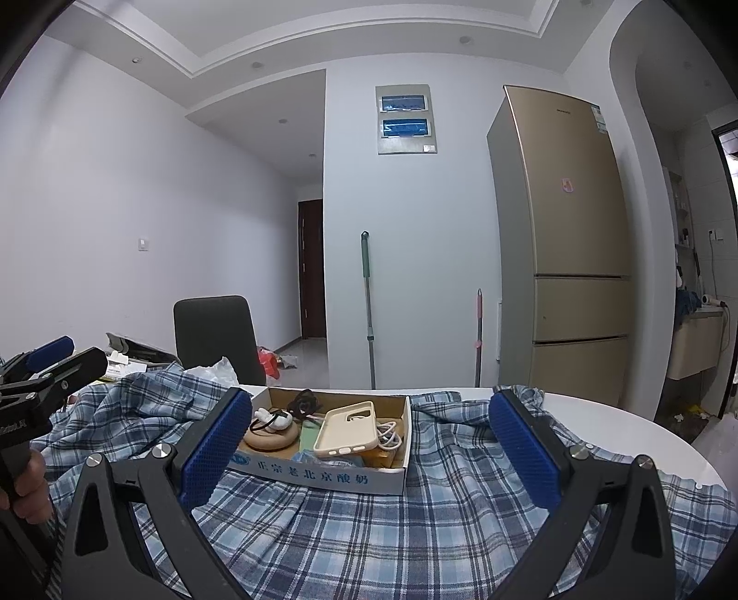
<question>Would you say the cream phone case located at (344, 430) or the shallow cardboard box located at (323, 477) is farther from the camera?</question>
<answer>the cream phone case</answer>
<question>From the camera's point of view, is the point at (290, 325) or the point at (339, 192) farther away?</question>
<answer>the point at (290, 325)</answer>
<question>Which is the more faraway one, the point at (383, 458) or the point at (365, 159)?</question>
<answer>the point at (365, 159)</answer>
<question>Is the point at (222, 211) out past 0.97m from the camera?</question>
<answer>yep</answer>
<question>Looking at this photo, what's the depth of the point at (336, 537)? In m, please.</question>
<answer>0.19m</answer>
